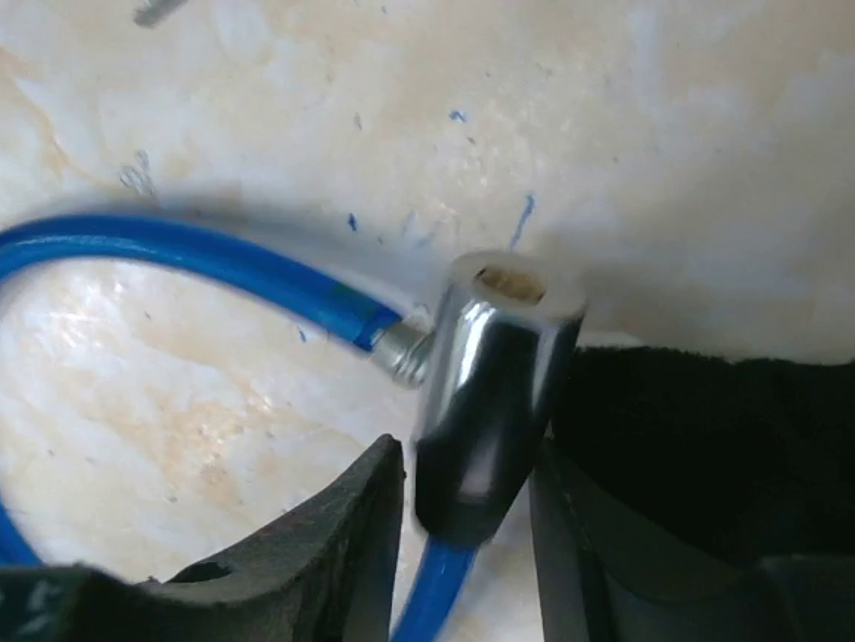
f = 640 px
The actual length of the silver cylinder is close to 2.3 inches.
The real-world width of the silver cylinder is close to 0.9 inches.
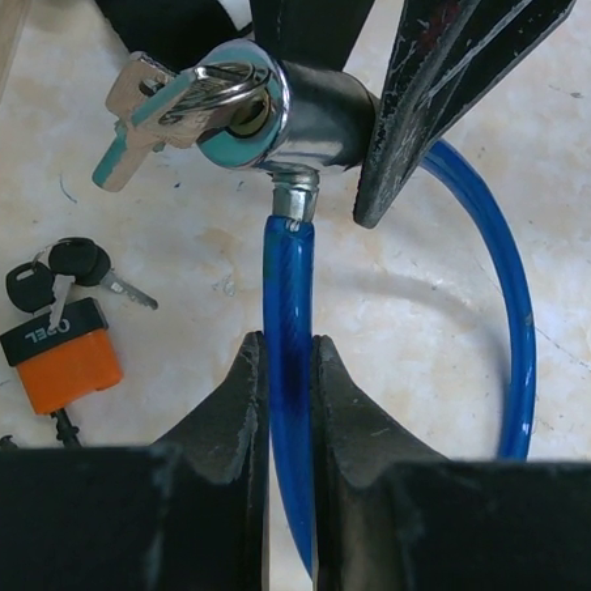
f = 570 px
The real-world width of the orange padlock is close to 1.7 inches.
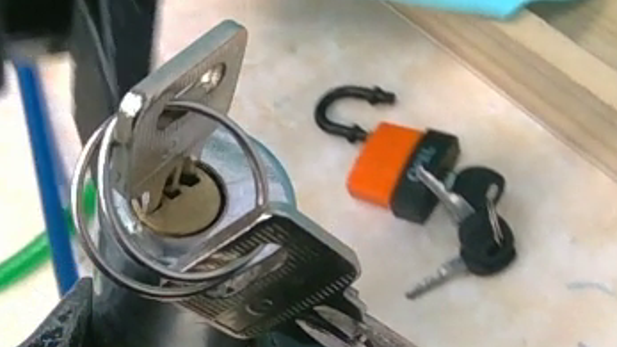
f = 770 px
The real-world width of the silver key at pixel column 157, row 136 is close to 0.5 inches.
